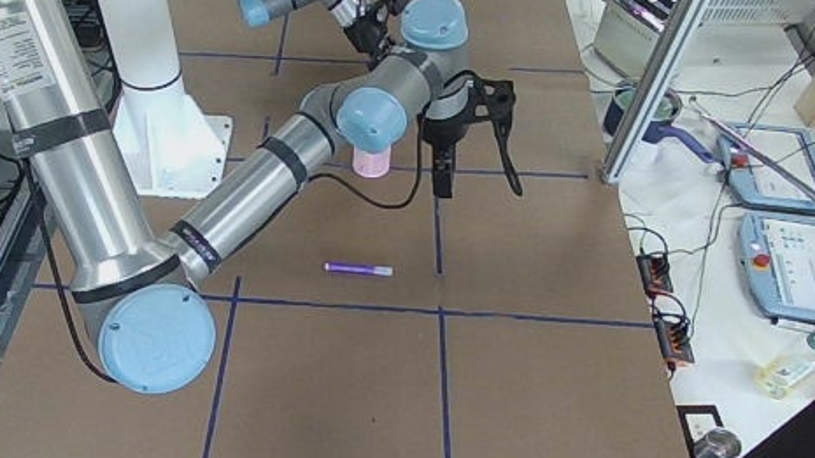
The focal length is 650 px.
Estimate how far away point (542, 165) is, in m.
1.474
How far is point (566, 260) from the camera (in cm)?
131.4
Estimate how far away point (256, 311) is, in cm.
123.7
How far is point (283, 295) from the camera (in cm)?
126.1
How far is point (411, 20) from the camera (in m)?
0.758
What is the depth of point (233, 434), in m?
1.093
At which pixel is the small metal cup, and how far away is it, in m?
(717, 450), 1.089 m
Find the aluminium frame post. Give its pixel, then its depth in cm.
(679, 42), 115.3 cm
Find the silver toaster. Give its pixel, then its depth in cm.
(635, 14), 174.0 cm
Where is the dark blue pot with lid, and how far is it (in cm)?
(661, 127), 162.8 cm
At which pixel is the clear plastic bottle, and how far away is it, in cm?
(775, 379), 122.3 cm
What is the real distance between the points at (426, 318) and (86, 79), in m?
0.783
